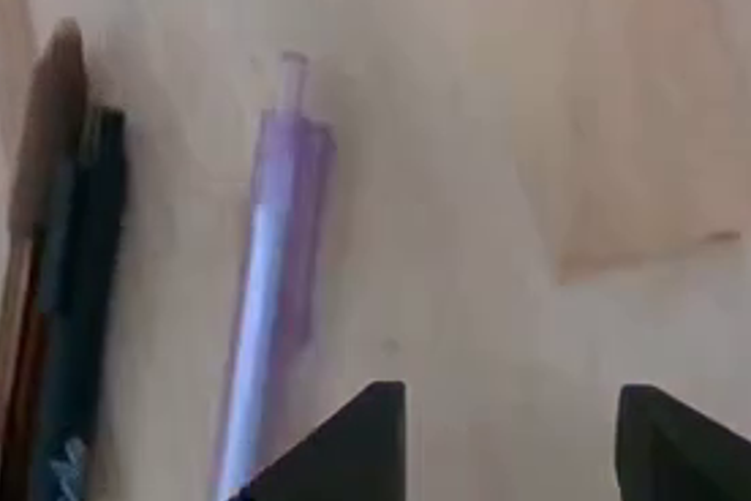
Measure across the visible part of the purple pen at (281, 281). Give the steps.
Physical size ≈ 1.4 cm
Opposite edges: (242, 277), (315, 286)
Size in pixels = sqrt((315 - 242)^2 + (286 - 277)^2) = 74 px
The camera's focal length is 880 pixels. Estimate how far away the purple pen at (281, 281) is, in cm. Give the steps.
Distance = focal length * physical size / size in pixels = 880 * 1.4 / 74 = 16.6 cm
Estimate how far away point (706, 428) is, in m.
0.091
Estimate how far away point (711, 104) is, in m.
0.164
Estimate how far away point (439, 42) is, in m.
0.174
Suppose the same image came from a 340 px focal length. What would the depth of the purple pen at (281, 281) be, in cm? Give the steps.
Distance = focal length * physical size / size in pixels = 340 * 1.4 / 74 = 6.4 cm
